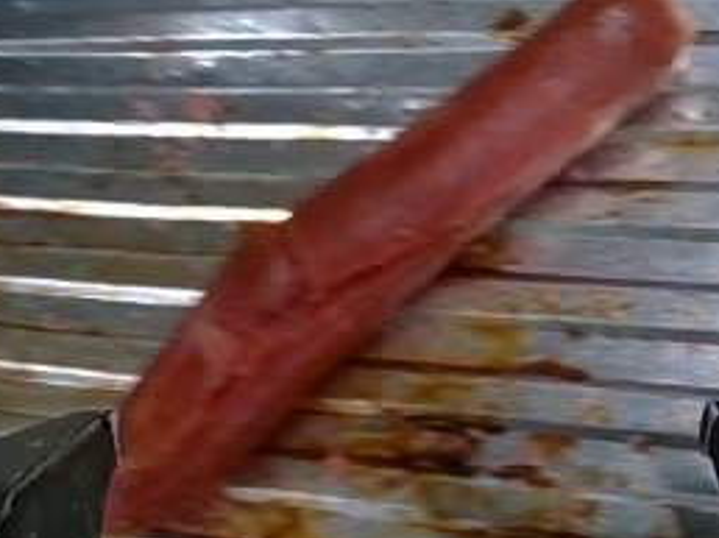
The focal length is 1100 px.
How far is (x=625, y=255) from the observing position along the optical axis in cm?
13.2

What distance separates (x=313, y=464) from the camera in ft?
0.438

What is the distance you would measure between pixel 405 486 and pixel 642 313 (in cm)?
3.4

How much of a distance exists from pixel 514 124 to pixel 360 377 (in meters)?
0.036

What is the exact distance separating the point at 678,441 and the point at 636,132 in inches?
1.55

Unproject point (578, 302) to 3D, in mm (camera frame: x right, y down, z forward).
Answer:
(26, 4, 131)

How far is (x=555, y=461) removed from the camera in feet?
0.408

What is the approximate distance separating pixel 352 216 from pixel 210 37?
1.97 inches

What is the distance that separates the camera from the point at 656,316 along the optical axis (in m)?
0.127

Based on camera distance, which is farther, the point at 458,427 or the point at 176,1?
the point at 176,1

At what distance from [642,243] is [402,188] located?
0.030 m

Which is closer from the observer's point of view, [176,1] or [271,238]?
[271,238]

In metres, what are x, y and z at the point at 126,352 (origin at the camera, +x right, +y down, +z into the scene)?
(-0.032, 0.011, 0.149)

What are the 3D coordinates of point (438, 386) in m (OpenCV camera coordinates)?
(0.009, 0.014, 0.132)

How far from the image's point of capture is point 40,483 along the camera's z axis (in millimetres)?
79

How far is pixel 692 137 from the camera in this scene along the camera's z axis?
0.134 meters

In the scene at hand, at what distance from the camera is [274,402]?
129 millimetres

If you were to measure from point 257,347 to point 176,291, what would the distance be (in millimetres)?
27

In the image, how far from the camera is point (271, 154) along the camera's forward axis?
0.153 metres

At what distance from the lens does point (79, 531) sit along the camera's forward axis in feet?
0.292
